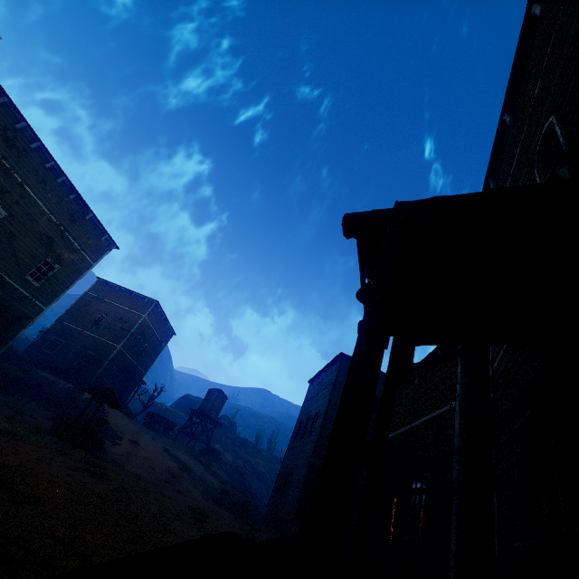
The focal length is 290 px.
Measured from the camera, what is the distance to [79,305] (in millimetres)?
32125

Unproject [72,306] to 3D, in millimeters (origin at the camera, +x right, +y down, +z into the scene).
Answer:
(-23950, 1850, 32000)

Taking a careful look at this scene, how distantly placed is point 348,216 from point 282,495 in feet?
71.5

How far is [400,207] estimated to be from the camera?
8.63 ft

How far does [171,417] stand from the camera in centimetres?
4928

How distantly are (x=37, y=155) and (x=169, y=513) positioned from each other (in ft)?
61.9

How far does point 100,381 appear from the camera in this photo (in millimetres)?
28734

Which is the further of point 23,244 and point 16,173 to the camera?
point 23,244

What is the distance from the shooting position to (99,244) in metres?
20.4

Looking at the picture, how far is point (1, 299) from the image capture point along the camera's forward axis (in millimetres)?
15820

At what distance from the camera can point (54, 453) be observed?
25.1 feet

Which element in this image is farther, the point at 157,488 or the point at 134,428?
the point at 134,428

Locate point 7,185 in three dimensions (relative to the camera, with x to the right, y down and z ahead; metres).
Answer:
(-14.56, -5.35, 14.95)

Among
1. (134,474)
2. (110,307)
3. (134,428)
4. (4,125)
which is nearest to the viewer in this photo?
(134,474)

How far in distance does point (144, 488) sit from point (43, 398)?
16.8 metres

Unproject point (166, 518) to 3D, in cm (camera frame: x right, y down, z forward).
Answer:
(-288, 534, 675)

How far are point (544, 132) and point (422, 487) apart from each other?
9.03m

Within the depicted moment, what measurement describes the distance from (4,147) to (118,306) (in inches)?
812

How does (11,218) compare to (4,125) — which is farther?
(11,218)

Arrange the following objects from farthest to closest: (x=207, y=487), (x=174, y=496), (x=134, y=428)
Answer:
(x=134, y=428), (x=207, y=487), (x=174, y=496)

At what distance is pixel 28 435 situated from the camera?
755 cm

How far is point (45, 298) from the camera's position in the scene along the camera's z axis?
58.7 ft

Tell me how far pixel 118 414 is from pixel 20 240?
552 inches
